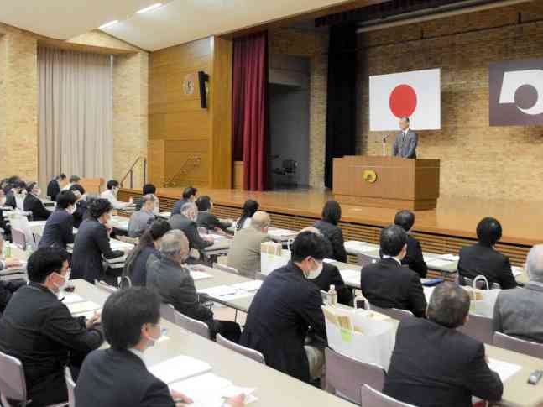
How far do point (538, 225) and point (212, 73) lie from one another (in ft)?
30.4

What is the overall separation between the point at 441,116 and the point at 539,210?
14.4 feet

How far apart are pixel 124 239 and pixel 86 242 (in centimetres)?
142

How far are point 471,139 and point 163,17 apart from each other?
780cm

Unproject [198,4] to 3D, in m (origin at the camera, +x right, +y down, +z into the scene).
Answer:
(-1.62, -4.41, 13.43)

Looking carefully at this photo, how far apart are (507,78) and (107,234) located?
32.5 feet

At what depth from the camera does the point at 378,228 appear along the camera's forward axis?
8411 mm

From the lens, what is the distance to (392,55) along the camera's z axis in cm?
1572

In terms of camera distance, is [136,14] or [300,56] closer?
[136,14]

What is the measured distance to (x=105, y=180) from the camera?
17600 mm

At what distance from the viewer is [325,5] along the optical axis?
11.9 metres

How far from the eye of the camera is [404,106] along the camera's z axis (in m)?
14.4

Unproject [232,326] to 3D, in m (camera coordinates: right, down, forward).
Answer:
(-0.27, 0.88, 4.30)

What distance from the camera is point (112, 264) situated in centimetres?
595

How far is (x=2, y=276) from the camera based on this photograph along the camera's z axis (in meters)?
5.06

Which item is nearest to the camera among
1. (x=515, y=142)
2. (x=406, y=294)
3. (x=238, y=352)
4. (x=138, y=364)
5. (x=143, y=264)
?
(x=138, y=364)

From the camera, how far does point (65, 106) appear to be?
656 inches

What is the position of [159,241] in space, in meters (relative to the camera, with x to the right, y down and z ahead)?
(-0.88, 0.30, 4.76)

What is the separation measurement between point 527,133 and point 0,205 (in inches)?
411

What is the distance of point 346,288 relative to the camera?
428cm

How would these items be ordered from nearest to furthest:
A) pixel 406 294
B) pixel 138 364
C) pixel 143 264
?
pixel 138 364 → pixel 406 294 → pixel 143 264

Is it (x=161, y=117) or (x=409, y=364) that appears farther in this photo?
(x=161, y=117)

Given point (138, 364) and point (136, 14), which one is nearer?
point (138, 364)
